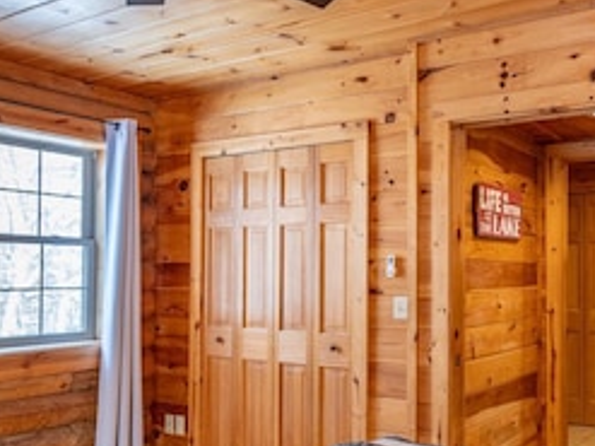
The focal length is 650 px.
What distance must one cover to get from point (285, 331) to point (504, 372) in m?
1.29

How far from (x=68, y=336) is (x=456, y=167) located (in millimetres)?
2564

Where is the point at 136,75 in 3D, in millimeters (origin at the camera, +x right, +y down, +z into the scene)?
(-849, -827, 4193)

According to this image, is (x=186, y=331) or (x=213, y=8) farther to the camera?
(x=186, y=331)

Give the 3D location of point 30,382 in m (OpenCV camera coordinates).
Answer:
(-1.38, 0.89, 4.05)

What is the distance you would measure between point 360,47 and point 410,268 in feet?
3.79

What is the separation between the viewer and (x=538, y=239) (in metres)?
4.13

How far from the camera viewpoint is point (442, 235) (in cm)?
309

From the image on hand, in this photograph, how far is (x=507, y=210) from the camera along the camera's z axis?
365 cm

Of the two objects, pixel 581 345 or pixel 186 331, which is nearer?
pixel 186 331

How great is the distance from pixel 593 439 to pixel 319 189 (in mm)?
3158

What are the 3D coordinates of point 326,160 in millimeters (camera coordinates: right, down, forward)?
(191, -341, 3728)

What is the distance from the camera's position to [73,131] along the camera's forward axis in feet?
13.9

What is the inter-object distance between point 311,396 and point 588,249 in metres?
3.02

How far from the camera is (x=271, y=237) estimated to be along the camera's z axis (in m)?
3.98

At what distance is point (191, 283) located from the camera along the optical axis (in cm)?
440

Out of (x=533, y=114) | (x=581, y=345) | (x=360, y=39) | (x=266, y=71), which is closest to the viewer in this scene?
(x=533, y=114)

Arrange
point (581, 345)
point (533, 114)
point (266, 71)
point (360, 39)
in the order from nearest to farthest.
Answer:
1. point (533, 114)
2. point (360, 39)
3. point (266, 71)
4. point (581, 345)

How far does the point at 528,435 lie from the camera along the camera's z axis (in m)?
3.85

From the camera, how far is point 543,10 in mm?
2738

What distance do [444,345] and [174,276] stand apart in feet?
6.94

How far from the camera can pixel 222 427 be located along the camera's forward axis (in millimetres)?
4147

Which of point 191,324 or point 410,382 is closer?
point 410,382
